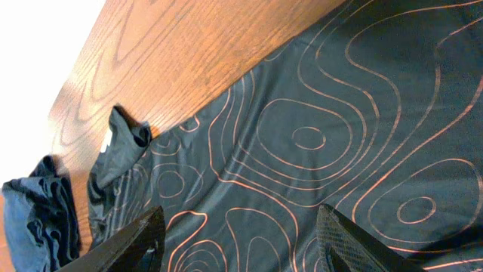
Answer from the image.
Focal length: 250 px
Question: How much further along its pointing direction must the tool tip go to reach the level of the collar at (x=121, y=143) in millimeters? Just the number.
Answer: 280

Question: If the hand keeps moving straight where it points, how far until the fingertips are level with the orange-lined cloth at (x=340, y=113) in millimeters? Just the number.
Answer: 116

Question: Verify: TCP axis passes within 46 millimetres of the orange-lined cloth at (x=340, y=113).
Answer: No

